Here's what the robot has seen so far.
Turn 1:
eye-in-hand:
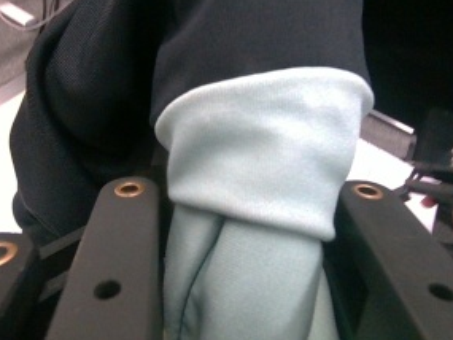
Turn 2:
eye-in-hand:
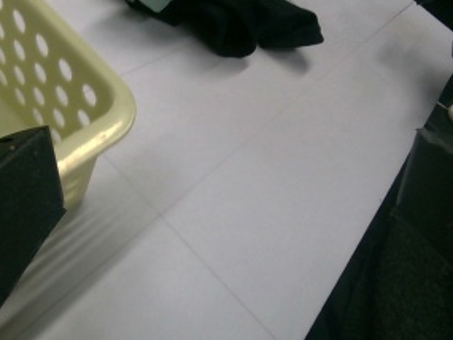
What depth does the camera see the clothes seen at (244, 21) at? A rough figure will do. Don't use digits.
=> Twenty-six centimetres.
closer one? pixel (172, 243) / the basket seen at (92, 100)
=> The basket seen at (92, 100).
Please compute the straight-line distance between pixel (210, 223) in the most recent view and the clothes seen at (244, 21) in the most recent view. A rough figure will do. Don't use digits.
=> Fifteen centimetres.
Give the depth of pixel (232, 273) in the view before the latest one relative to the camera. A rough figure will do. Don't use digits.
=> Seven centimetres.
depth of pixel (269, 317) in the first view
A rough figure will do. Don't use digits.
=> Seven centimetres.
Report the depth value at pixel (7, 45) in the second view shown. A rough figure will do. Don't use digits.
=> Fifteen centimetres.
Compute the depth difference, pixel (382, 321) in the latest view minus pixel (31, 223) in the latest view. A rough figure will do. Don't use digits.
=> Eighteen centimetres.
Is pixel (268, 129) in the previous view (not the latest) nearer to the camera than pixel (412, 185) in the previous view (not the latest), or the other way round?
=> Pixel (268, 129) in the previous view (not the latest).
